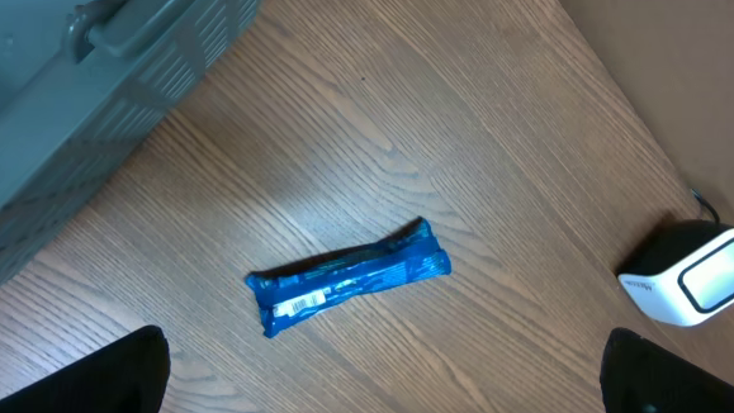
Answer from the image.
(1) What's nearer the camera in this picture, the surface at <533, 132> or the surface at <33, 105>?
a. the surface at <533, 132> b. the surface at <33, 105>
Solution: b.
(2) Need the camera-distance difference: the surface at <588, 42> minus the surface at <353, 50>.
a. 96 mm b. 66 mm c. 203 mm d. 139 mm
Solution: b.
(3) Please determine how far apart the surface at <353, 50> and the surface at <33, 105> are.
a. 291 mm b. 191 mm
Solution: a.
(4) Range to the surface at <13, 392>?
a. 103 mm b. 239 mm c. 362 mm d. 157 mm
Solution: c.
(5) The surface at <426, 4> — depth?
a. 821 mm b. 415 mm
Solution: b.
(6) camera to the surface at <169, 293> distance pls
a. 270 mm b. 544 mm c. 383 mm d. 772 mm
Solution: c.
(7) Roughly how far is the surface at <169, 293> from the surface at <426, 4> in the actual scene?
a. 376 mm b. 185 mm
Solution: a.
